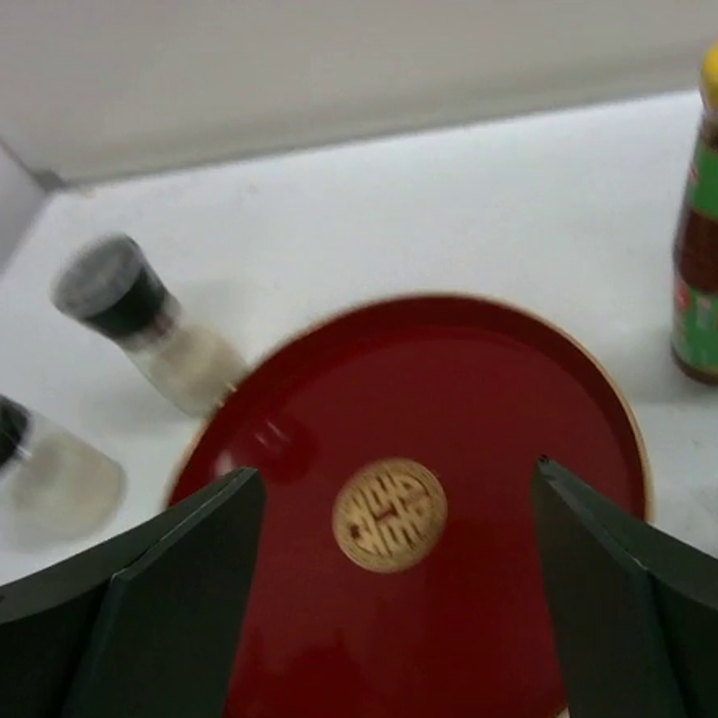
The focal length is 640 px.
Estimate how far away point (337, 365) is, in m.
0.462
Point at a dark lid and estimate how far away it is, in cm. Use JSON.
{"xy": [108, 288], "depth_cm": 38.1}
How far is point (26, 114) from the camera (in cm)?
71.8
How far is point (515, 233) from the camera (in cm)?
48.0
